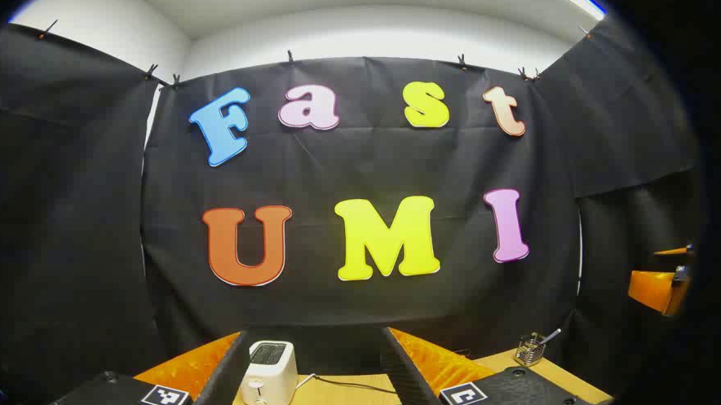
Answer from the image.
[INFO] the surface at (265, 28) or the surface at (327, 330) in front: The surface at (327, 330)
[INFO] the surface at (147, 103) depth (from camera): 68.1 centimeters
[INFO] camera depth of the surface at (294, 203): 76.9 centimeters
[INFO] depth at the surface at (369, 272): 75.0 centimeters
